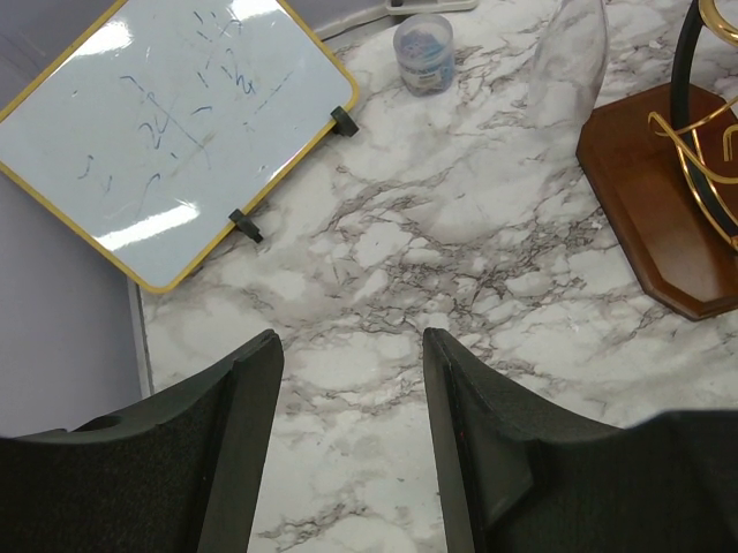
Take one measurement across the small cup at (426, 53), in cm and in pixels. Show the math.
Physical span ≈ 5.6 cm
Endpoints: (396, 57), (453, 51)
Apparent span = √((453 − 396)² + (57 − 51)²) = 57 px
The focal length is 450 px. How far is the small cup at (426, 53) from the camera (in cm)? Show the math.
Depth = focal length × physical span ÷ apparent span = 450 × 5.6 ÷ 57 = 44.2 cm
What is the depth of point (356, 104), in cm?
49.7
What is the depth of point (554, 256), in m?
0.41
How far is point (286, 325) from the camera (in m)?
0.45
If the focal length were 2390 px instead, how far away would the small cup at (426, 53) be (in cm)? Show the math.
Depth = focal length × physical span ÷ apparent span = 2390 × 5.6 ÷ 57 = 234.8 cm
